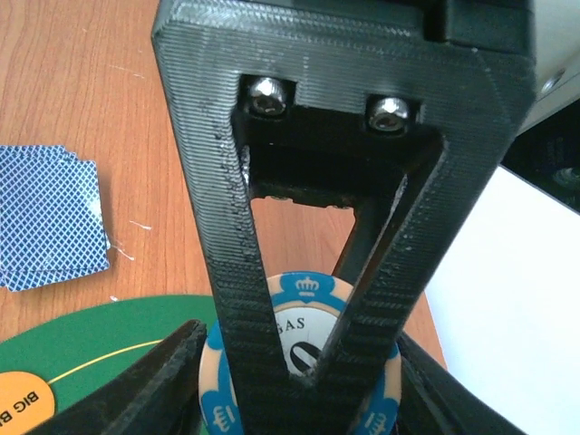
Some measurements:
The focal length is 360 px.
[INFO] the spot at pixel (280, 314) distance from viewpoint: 7.9 centimeters
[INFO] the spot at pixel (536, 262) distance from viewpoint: 45.5 centimeters
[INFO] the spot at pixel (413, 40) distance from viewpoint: 5.4 centimeters
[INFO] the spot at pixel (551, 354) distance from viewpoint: 42.3 centimeters
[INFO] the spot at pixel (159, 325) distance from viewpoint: 27.6 centimeters
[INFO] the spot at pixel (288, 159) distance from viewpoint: 8.9 centimeters
